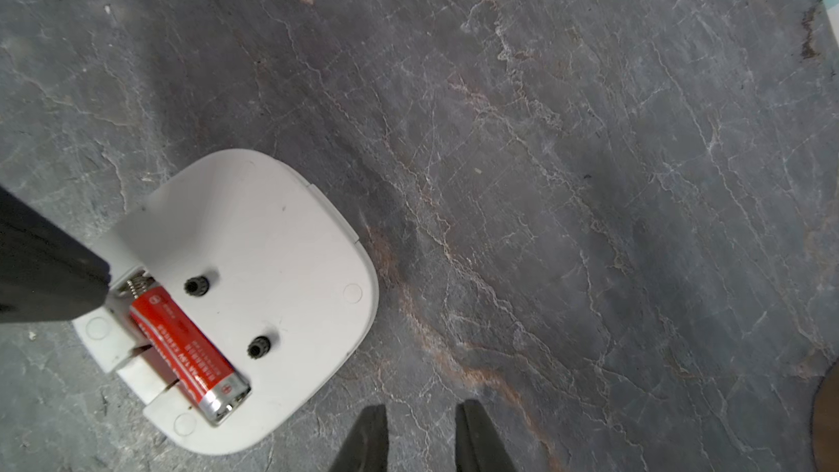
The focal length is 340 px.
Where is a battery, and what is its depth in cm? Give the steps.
Pixel: (215, 387)
Opposite edges: (125, 284), (234, 408)
Size in pixels = sqrt((234 - 125)**2 + (408 - 284)**2) = 165 px
True size ~ 5.7 cm
Depth = focal length * true size / size in pixels = 340 * 5.7 / 165 = 11.7 cm
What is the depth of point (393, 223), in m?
0.17
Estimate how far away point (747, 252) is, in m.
0.21
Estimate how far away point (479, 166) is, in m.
0.19
